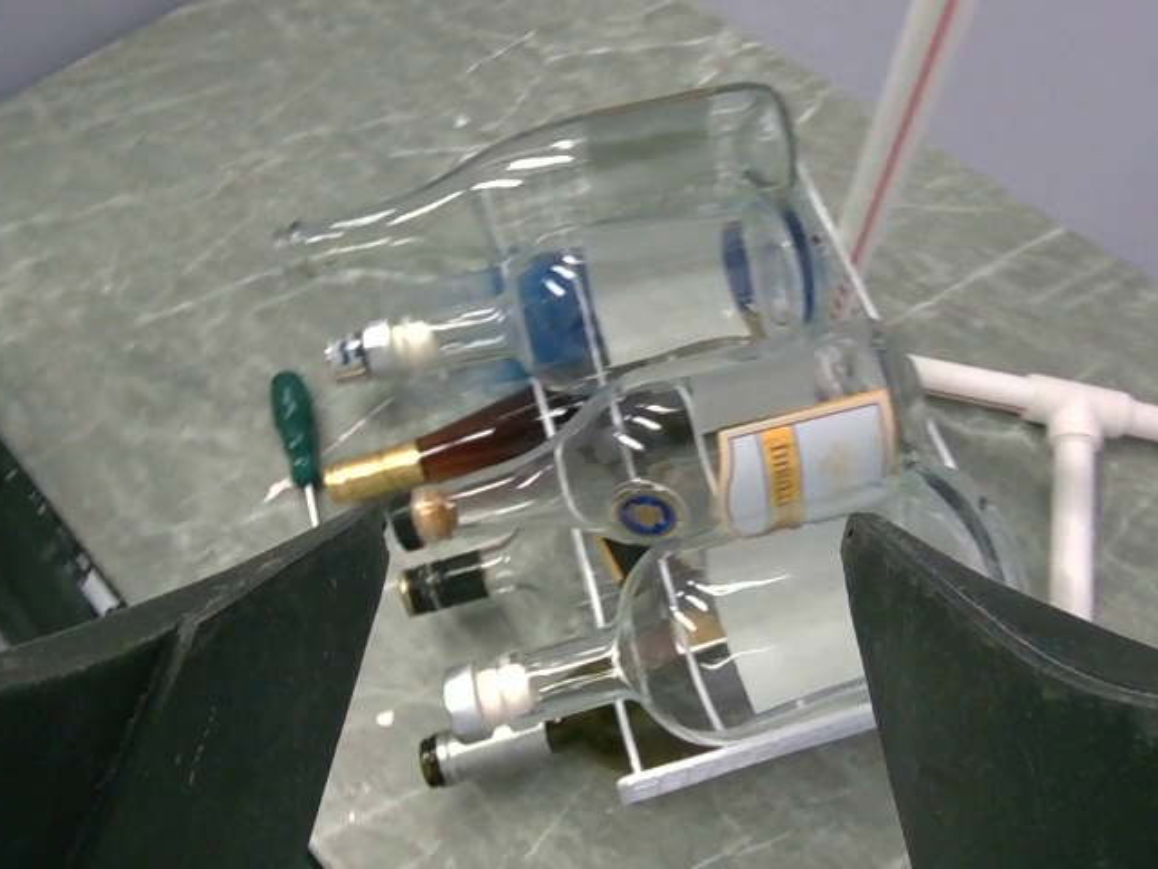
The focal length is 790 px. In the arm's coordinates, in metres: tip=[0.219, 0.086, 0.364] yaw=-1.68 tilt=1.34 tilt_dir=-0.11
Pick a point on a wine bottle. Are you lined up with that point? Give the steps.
Wine bottle: pixel (735, 442)
Where the gripper would land if lowered straight down: (632, 695)
Offset right in the image ≈ 0.046 m
Offset up in the image ≈ 0.104 m
Image right, in the arm's axes = (cos(yaw), sin(yaw)) = (cos(-1.68), sin(-1.68)) = (-0.109, -0.994)
Image up, in the arm's axes = (-sin(yaw), cos(yaw)) = (0.994, -0.109)
Move = offset right × image right + offset up × image up = 0.046 × (-0.109, -0.994) + 0.104 × (0.994, -0.109) = (0.098, -0.057) m
Goal = tip + move = (0.219, 0.086) + (0.098, -0.057) = (0.317, 0.029) m
Distance to move = √(0.098² + (-0.057)²) = 0.113 m
Lined up (within 0.02 m)? 0.113 ≥ 0.02, so no
